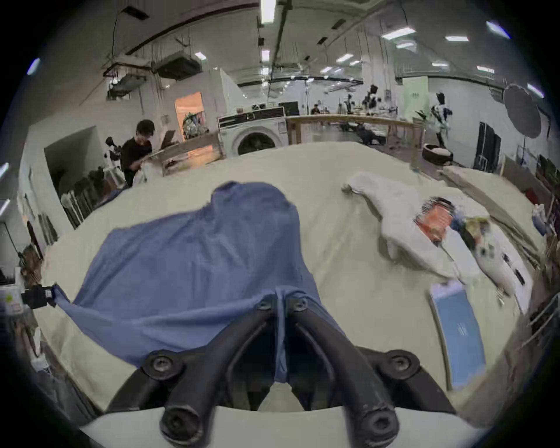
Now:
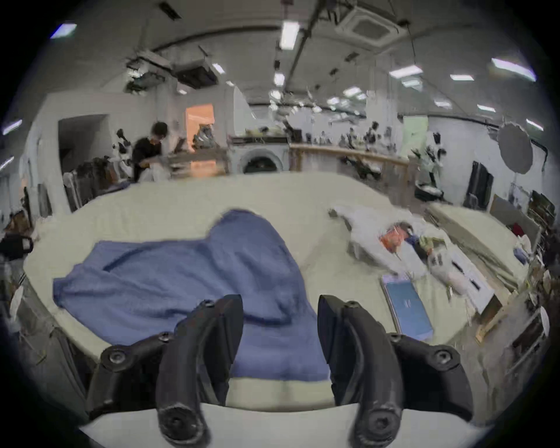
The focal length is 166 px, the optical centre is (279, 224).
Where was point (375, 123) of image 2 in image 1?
[374, 87]
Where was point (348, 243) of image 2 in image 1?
[378, 238]
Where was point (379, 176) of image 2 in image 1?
[384, 140]
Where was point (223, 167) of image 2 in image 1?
[218, 152]
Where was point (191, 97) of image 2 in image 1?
[176, 89]
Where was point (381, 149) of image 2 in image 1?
[382, 112]
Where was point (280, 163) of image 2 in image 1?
[277, 138]
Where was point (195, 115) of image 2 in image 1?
[184, 106]
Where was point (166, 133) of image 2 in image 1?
[153, 130]
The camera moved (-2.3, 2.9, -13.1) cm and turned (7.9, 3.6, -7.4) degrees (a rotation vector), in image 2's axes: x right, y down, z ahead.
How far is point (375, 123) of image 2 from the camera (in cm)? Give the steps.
Match in image 1: (374, 87)
Lens distortion: too large to triangulate
Depth by eye ≈ 327.3 cm
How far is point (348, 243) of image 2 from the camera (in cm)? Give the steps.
Match in image 1: (378, 238)
Lens distortion: too large to triangulate
Depth by eye ≈ 39.4 cm
